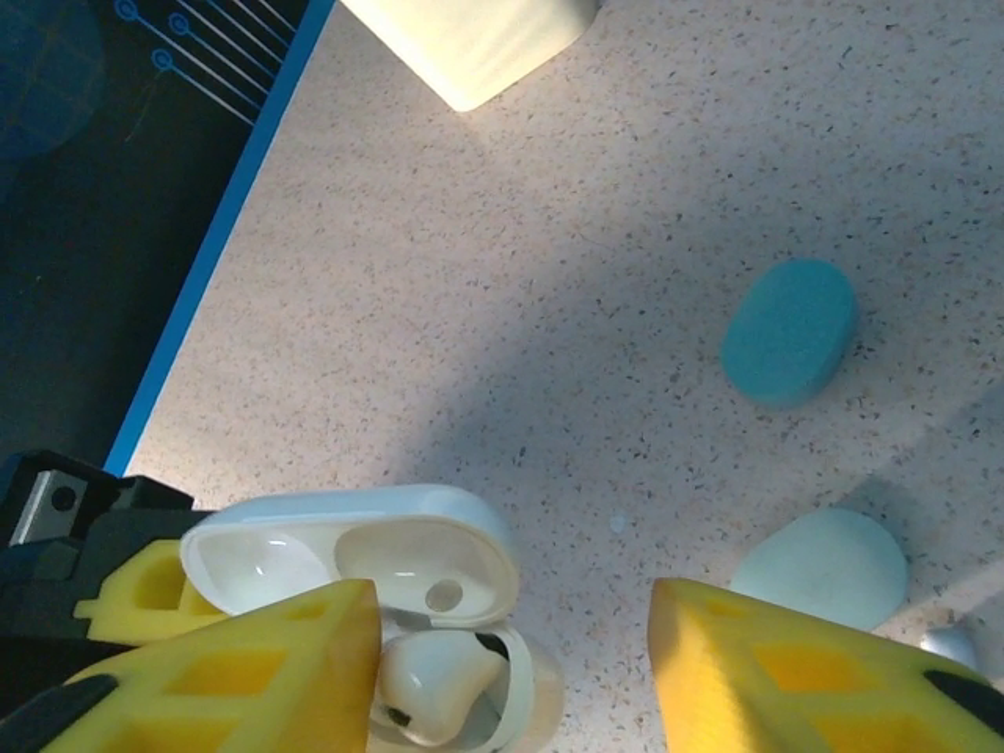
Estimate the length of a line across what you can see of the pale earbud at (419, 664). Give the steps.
Physical span ~ 1.5 cm
Endpoints: (388, 643), (473, 702)
Span in pixels = sqrt((473 - 388)**2 + (702 - 643)**2) = 103 px
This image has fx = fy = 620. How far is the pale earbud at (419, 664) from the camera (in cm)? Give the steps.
Depth = focal length * physical span / span in pixels = 620 * 1.5 / 103 = 9.0 cm
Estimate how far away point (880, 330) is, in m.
0.24
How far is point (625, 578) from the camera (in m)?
0.27
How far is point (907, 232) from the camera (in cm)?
24.5
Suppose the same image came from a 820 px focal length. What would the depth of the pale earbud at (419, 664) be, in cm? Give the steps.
Depth = focal length * physical span / span in pixels = 820 * 1.5 / 103 = 11.9 cm
